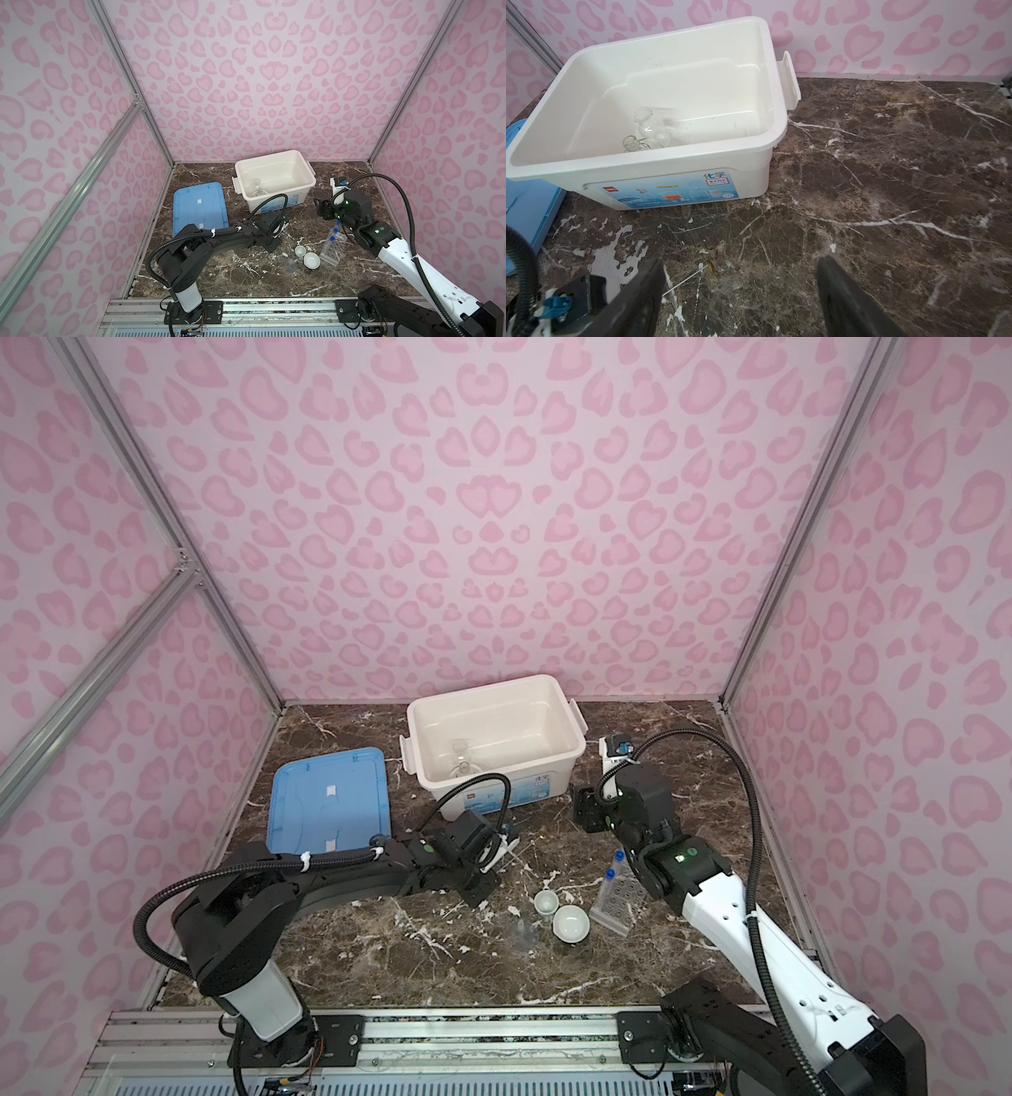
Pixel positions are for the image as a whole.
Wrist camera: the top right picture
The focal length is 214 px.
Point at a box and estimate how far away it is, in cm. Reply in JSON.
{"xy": [667, 156], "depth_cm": 20.7}
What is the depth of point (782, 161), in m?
0.384
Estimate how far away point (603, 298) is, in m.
0.185
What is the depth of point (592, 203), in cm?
39.6
